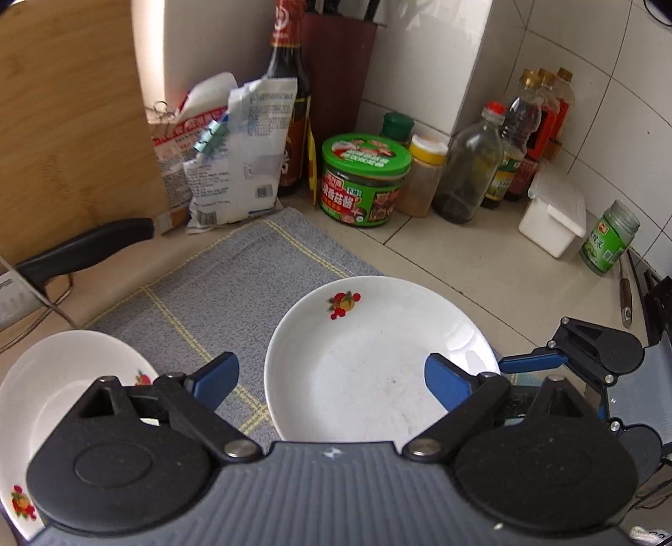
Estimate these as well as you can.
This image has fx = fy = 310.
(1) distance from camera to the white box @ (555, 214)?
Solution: Roughly 36.2 cm.
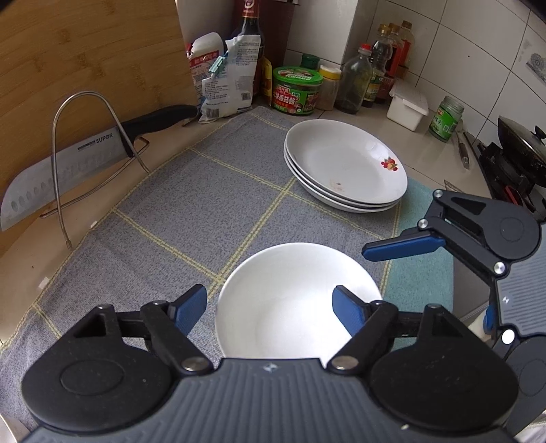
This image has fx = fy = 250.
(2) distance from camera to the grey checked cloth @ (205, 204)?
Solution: Roughly 29.8 cm.
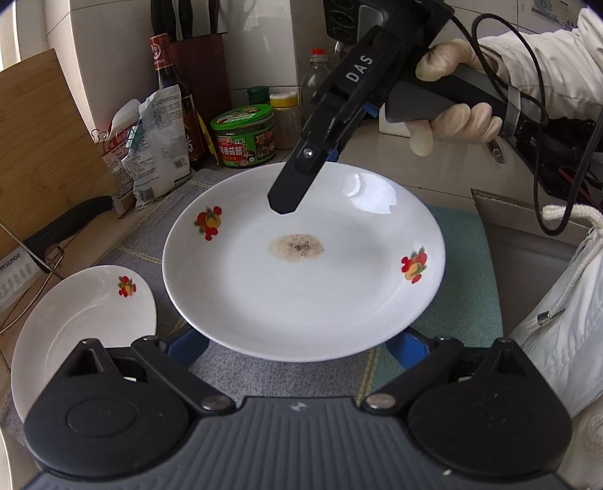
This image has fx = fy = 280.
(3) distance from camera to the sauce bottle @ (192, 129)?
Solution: Roughly 40.4 cm.
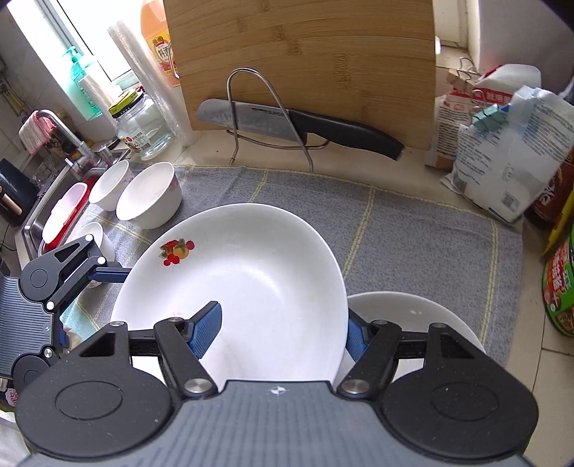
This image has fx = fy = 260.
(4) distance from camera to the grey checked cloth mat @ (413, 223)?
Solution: Roughly 25.3 cm.
